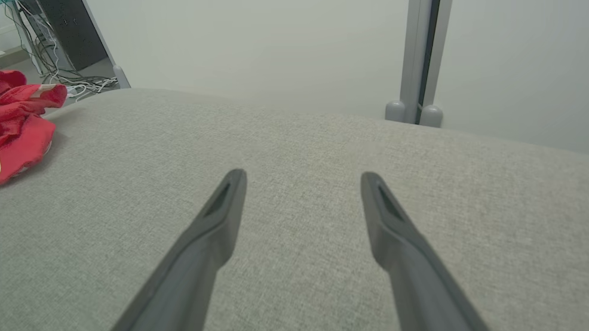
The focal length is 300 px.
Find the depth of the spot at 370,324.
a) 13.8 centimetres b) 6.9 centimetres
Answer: a
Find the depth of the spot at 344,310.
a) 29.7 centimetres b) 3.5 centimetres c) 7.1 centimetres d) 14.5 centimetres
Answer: d
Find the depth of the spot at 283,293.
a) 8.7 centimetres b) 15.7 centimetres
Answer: b
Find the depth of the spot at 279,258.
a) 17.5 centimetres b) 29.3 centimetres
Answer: a
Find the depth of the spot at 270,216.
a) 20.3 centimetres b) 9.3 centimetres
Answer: a
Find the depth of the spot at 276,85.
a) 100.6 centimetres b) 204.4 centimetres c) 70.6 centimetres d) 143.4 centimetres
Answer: c
